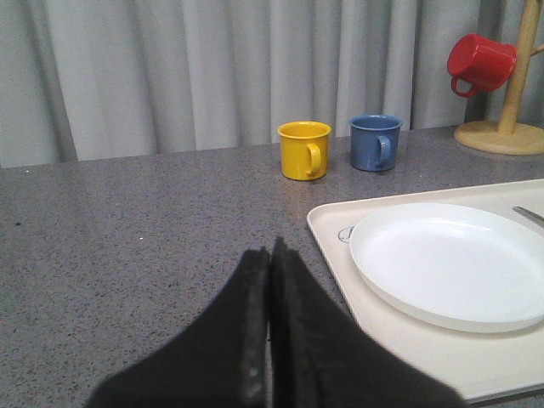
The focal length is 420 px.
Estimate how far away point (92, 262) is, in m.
0.427
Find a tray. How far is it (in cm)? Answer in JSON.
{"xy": [497, 365], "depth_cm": 29.0}
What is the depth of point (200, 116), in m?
0.713
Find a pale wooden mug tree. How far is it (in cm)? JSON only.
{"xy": [507, 136], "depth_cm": 69.6}
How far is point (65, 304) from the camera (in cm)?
37.0
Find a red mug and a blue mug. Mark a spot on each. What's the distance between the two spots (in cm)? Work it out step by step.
Red mug: at (480, 61), depth ~ 61.6 cm
Blue mug: at (375, 132), depth ~ 58.1 cm
Offset in the image plane ~ 19.4 cm
Depth offset = 61.6 - 58.1 = 3.5 cm
Straight-line distance = sqrt(offset in the image plane**2 + depth offset**2) = sqrt(19.4**2 + 3.5**2) = 19.7 cm
